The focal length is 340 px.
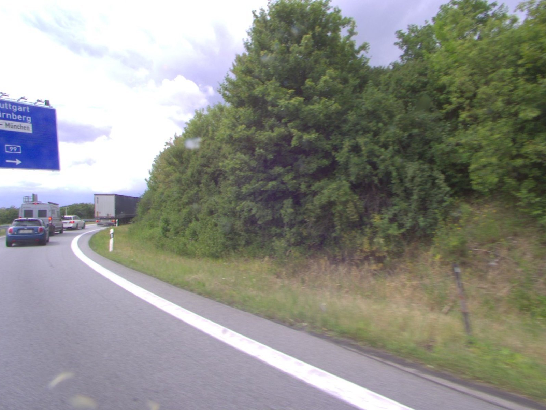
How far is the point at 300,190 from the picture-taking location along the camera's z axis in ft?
38.3

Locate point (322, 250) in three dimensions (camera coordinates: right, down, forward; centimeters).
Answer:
(149, 130, 1003)

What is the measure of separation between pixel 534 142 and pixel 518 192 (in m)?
1.41

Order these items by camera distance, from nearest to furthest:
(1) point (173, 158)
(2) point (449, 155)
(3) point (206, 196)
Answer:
(2) point (449, 155), (3) point (206, 196), (1) point (173, 158)

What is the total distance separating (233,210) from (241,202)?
0.56 meters

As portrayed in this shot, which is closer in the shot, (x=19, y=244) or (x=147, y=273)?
(x=147, y=273)

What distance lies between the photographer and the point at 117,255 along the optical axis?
40.0ft

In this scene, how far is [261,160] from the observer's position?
11.8 metres

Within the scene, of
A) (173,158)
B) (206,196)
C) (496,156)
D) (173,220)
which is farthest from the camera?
(173,158)

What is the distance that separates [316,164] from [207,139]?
955 cm

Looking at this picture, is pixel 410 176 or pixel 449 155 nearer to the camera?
pixel 410 176

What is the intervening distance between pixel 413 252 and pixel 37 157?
33417mm

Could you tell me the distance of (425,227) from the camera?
27.6ft

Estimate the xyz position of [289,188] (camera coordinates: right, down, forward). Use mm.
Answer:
(561, -531, 11148)

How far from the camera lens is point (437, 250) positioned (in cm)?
800

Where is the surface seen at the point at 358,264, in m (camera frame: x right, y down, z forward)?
(2.24, 1.50, 8.75)

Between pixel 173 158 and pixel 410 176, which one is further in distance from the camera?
pixel 173 158

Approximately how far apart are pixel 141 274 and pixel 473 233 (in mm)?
7994

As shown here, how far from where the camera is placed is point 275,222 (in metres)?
11.7

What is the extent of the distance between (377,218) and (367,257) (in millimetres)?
1106

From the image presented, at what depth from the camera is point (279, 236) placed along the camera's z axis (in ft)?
36.2

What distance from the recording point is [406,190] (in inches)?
366

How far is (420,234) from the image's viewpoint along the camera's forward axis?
27.9 ft
